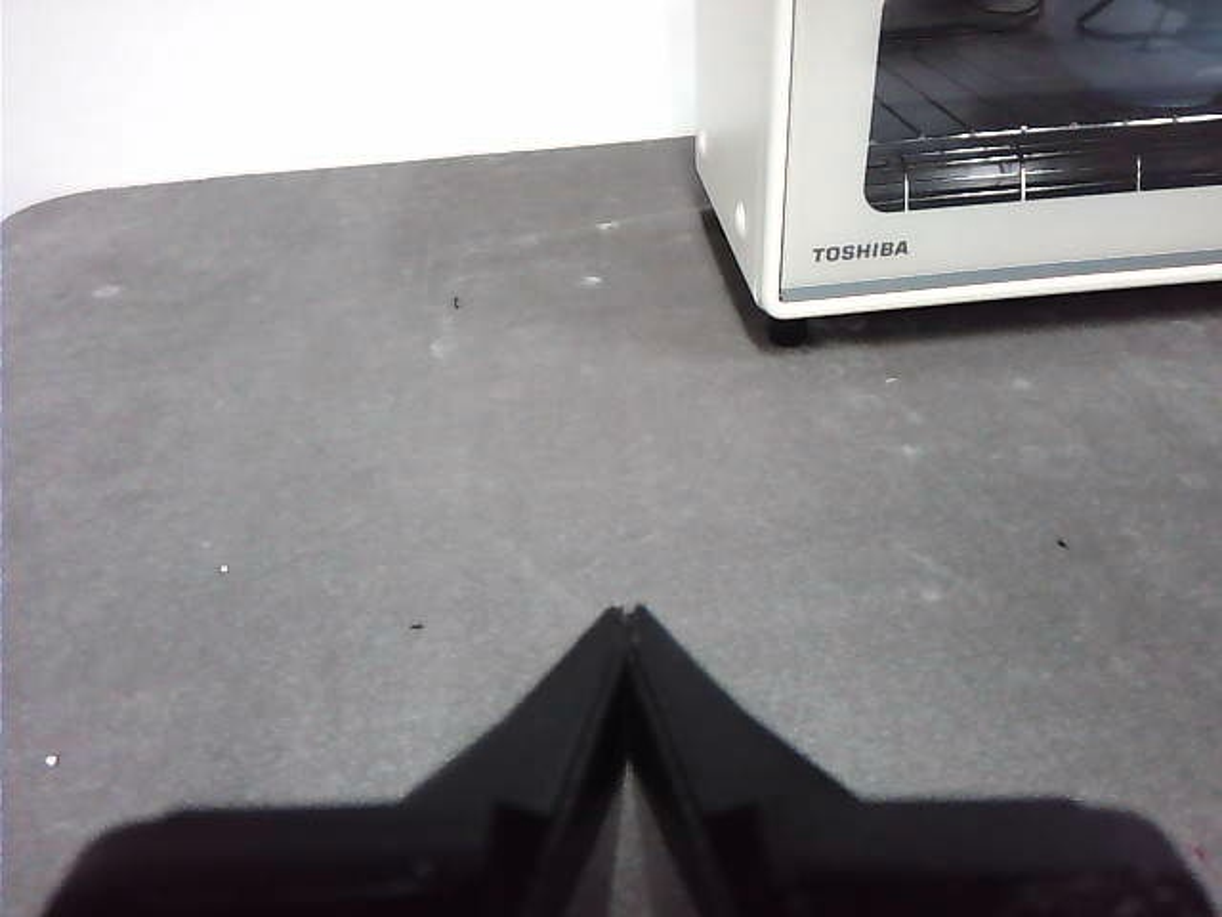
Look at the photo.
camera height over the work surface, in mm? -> 206 mm
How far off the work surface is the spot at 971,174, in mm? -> 81 mm
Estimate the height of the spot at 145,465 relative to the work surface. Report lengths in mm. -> 0 mm
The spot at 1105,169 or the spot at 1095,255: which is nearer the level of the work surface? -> The spot at 1095,255
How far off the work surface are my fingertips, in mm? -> 106 mm
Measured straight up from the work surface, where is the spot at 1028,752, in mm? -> 0 mm
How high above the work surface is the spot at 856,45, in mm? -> 135 mm
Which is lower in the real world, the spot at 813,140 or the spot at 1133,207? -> The spot at 1133,207
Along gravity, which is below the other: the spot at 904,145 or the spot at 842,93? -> The spot at 904,145
